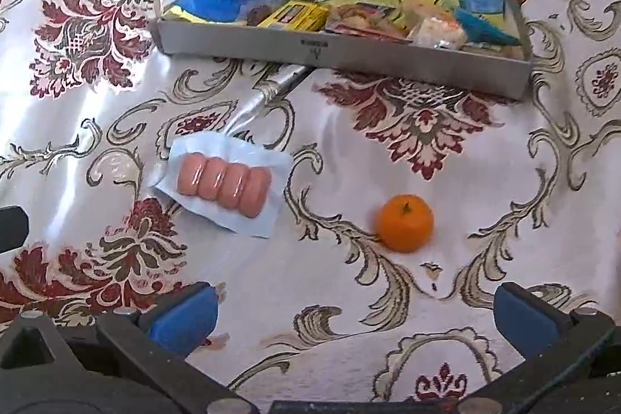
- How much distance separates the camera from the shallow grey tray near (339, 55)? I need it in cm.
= 35.2
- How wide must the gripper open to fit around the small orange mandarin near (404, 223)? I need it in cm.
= 3.9
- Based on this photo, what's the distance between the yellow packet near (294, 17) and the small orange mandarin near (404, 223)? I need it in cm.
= 25.9
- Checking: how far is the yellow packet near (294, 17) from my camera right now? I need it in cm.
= 40.9
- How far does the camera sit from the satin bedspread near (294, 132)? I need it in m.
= 0.317
